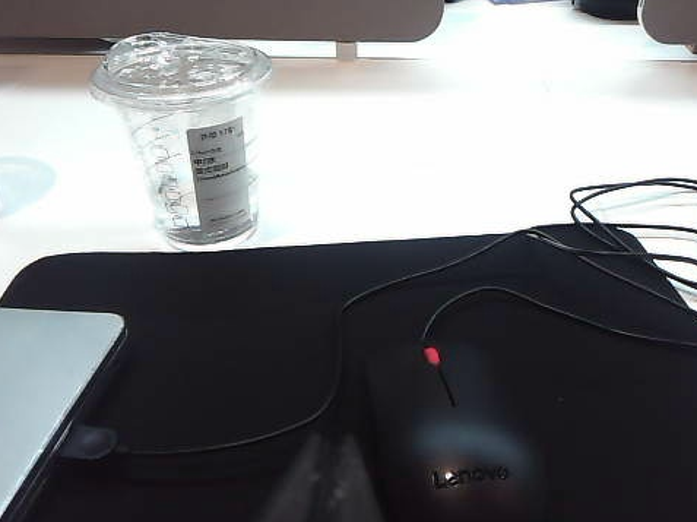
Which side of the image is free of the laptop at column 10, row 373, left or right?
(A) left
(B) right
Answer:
B
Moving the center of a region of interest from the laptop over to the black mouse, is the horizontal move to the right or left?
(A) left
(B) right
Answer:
B
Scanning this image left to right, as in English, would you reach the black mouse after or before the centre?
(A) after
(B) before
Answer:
A
